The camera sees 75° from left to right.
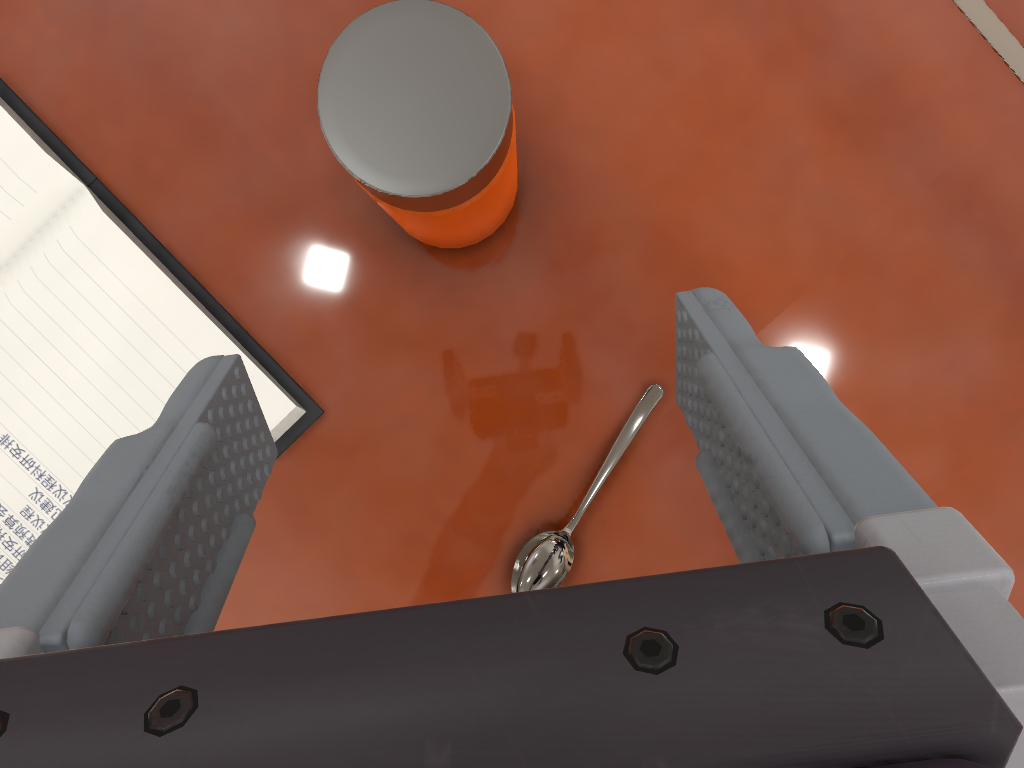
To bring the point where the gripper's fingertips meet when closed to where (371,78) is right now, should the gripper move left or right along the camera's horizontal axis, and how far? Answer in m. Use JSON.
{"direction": "left", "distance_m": 0.040}

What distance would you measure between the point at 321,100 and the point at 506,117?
0.07m

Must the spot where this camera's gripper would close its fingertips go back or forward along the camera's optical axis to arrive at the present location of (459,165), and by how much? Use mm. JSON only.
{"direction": "forward", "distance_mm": 87}

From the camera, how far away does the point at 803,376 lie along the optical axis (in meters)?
0.11

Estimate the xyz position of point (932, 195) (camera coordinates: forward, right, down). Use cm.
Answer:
(35.8, 22.4, -10.0)

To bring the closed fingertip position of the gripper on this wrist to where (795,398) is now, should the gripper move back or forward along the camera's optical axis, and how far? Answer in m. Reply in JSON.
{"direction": "back", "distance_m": 0.049}

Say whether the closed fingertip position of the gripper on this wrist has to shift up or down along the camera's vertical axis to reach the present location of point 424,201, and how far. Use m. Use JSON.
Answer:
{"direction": "up", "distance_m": 0.066}

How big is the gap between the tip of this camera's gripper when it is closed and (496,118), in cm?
12.7

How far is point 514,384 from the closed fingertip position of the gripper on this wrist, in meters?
0.21

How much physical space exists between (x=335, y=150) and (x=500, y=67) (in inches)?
2.59

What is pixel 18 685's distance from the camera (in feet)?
0.21

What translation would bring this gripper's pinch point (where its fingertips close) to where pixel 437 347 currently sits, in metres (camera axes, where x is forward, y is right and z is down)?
(0.214, -0.030, -0.018)

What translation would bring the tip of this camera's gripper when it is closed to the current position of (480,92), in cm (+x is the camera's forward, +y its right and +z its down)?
(8.6, -0.1, -10.2)

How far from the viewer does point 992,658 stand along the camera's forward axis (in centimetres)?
6.5

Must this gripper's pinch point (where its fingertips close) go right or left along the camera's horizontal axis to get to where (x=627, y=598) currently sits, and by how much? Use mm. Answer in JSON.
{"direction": "right", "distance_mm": 22}

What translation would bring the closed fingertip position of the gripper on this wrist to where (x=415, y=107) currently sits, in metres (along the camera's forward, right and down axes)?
(0.086, -0.024, -0.097)

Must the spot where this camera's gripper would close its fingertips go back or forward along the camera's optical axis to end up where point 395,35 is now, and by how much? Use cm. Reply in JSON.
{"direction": "forward", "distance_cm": 8.5}

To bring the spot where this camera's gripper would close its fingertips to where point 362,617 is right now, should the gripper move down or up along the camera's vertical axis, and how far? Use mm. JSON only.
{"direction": "down", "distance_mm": 25}

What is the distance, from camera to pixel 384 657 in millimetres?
62

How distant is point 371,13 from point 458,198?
7.0 cm
